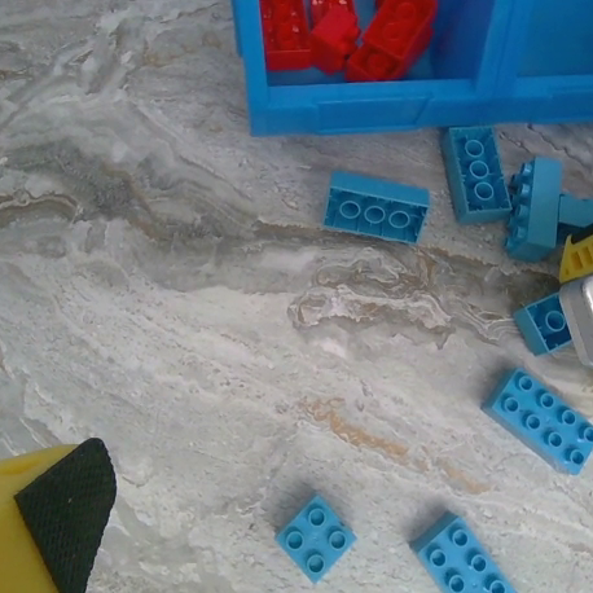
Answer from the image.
Q: If pixel rows were numbered from the bottom of the photo upward, which of the light blue brick at (x=521, y=404) or the light blue lego at (x=536, y=185) would sit on a higher-numbered row?
1) the light blue lego 2) the light blue brick
A: 1
Q: Would cropping away the right half of this picture keep the light blue brick at (x=521, y=404) in view?
1) yes 2) no
A: 2
